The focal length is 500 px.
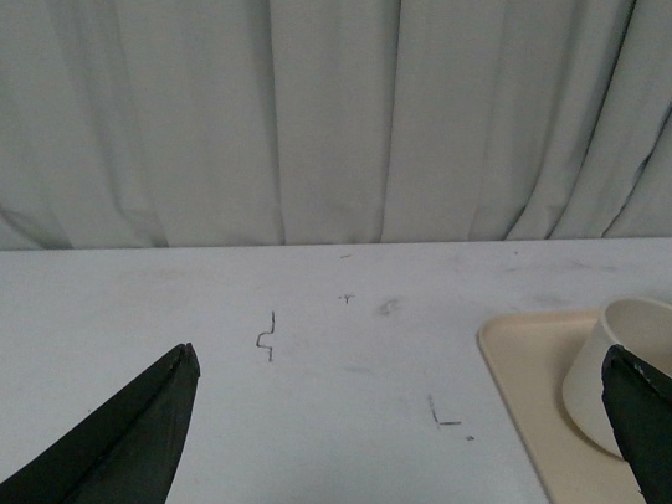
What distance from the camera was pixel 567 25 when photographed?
474mm

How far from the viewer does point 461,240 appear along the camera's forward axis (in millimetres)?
626

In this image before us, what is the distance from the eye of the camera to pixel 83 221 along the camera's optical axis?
0.584 meters

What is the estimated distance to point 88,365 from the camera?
0.454m

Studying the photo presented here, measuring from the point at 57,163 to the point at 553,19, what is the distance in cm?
52.7

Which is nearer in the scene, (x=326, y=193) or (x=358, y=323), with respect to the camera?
(x=358, y=323)

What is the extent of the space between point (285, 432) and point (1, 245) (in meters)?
0.460

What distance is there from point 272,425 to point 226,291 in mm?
191

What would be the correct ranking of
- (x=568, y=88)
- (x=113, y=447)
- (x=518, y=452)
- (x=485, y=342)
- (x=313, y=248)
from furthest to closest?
(x=313, y=248)
(x=568, y=88)
(x=485, y=342)
(x=518, y=452)
(x=113, y=447)

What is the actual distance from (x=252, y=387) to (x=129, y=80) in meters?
0.317

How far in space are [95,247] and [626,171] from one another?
64.3 centimetres

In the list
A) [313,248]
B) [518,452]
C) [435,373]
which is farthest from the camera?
[313,248]

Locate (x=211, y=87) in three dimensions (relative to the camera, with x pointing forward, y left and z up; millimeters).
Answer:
(484, 122, 161)

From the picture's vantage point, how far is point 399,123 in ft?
1.672

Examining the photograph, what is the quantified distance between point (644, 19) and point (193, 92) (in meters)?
0.441

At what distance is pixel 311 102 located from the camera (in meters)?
0.494

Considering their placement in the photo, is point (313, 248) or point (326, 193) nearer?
point (326, 193)

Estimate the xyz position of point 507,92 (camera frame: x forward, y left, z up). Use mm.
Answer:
(509, -178, 166)

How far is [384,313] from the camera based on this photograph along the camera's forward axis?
1.683ft

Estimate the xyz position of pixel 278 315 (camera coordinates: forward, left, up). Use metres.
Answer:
(0.511, 0.058, -0.065)

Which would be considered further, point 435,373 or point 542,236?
point 542,236

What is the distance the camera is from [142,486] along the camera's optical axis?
0.080m

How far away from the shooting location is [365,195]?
0.571 m
